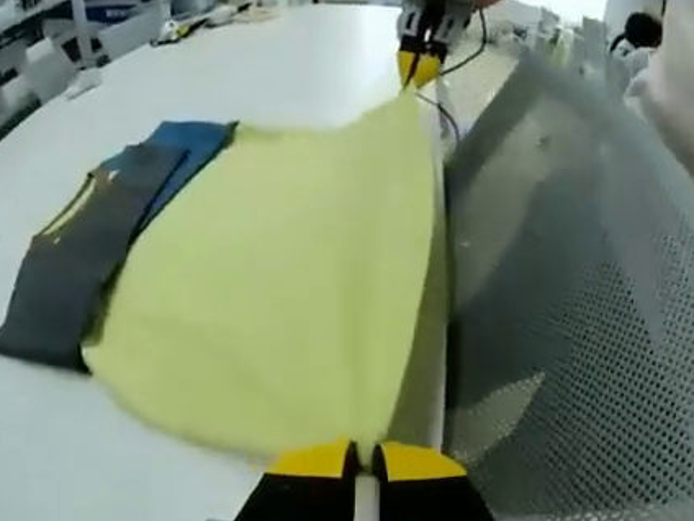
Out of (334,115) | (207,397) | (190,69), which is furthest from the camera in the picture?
(190,69)

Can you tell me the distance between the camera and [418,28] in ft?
1.05

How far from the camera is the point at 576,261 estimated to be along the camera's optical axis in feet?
0.53

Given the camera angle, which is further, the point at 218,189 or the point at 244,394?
the point at 218,189

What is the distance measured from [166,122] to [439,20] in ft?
1.27

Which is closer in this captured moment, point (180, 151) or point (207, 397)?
point (207, 397)

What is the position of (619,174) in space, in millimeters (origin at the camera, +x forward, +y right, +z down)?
(150, 155, -53)

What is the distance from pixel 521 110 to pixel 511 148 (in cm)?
4.5

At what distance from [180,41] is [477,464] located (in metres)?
1.44

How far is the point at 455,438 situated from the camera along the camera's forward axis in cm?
18.3

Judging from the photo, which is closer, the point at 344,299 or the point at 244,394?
the point at 244,394

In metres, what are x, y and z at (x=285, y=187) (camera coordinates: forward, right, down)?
(0.332, -0.060, -0.072)

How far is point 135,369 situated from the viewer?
0.20 metres

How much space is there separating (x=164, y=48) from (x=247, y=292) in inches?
47.81

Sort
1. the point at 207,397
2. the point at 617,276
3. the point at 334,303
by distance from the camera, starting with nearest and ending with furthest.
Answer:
the point at 617,276, the point at 207,397, the point at 334,303

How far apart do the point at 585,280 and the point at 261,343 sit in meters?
0.20

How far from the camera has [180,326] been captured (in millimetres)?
226

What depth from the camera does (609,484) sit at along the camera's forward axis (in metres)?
0.09

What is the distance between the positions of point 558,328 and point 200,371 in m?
0.22

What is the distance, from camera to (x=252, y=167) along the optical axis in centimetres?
35.7

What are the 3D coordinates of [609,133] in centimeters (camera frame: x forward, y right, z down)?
(16.8, 16.9, -8.7)

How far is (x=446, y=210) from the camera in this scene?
32.5 cm

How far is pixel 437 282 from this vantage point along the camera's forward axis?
0.26 meters
